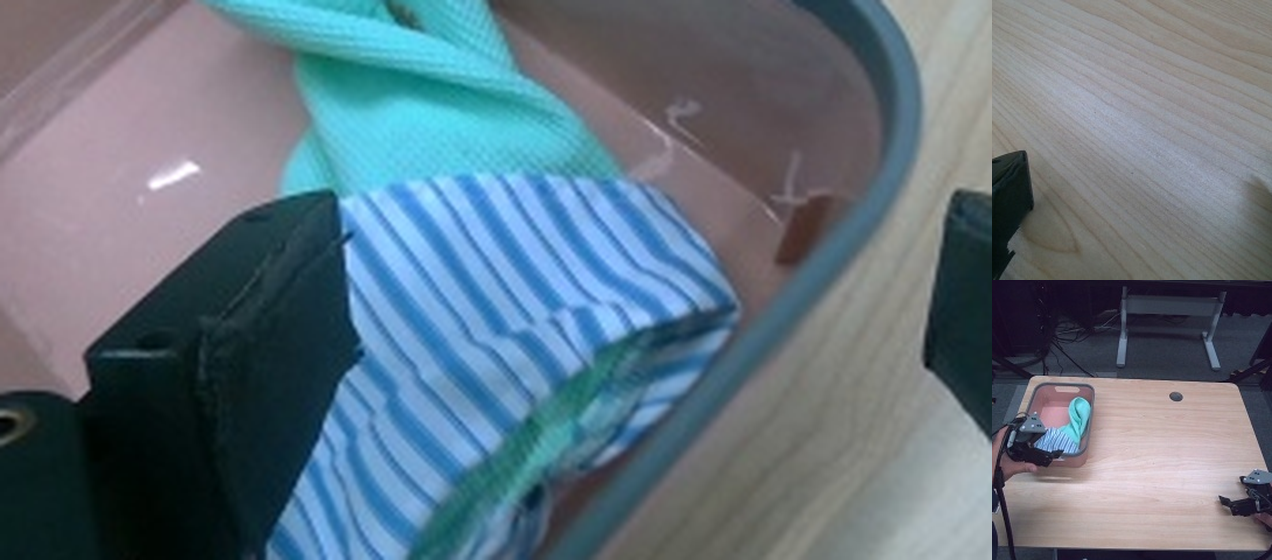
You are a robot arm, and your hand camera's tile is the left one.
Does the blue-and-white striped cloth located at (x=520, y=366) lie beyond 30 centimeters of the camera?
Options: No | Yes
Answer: No
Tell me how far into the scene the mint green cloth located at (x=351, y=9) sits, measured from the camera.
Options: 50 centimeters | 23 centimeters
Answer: 23 centimeters
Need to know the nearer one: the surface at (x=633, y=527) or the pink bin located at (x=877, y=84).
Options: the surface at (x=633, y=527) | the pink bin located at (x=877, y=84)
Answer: the pink bin located at (x=877, y=84)
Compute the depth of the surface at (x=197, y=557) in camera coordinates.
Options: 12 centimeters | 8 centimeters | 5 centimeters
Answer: 8 centimeters
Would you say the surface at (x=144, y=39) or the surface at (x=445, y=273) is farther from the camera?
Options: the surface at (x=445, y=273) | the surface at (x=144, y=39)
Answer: the surface at (x=144, y=39)
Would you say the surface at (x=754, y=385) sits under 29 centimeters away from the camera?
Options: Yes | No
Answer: Yes
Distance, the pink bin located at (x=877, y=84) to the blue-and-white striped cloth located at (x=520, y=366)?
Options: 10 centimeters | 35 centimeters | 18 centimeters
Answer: 10 centimeters
